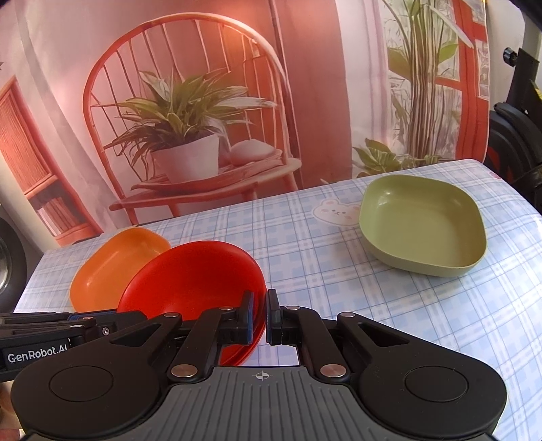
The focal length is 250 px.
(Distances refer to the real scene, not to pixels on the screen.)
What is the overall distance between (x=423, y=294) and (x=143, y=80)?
522 mm

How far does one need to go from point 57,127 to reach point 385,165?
2.454 ft

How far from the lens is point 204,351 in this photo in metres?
0.065

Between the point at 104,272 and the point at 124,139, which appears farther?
the point at 124,139

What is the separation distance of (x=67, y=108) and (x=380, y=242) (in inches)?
24.03

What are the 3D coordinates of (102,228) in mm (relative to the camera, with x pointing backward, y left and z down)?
(-597, 431, -22)

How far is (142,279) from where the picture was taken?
0.602ft

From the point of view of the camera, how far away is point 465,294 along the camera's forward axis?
18.1 centimetres

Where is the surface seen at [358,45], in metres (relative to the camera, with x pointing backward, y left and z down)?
(-0.334, -0.178, -0.344)

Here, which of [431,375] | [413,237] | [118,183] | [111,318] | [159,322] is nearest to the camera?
[431,375]

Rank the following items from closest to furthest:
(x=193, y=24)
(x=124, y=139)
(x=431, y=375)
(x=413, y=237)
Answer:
(x=431, y=375)
(x=413, y=237)
(x=193, y=24)
(x=124, y=139)

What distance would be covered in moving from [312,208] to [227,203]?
0.262m

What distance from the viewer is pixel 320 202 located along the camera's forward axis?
0.336m

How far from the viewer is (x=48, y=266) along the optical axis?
1.262 ft

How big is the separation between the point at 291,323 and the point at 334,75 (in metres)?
0.452

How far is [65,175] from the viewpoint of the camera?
47.1 cm

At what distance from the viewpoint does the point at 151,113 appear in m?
0.406

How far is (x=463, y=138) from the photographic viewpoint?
426 mm

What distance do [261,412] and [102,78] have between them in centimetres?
53.6

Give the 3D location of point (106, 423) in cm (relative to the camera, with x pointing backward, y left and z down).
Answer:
(-3.3, 3.1, 3.7)

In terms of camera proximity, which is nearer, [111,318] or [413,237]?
[111,318]

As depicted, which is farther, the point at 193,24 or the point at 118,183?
the point at 118,183

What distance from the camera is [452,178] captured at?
1.012 ft
